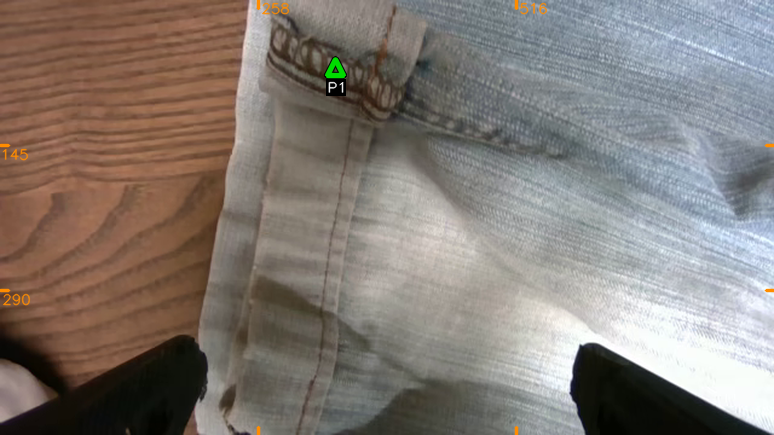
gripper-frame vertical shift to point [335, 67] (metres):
up by 0.059
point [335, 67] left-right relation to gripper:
left
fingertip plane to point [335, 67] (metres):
0.076
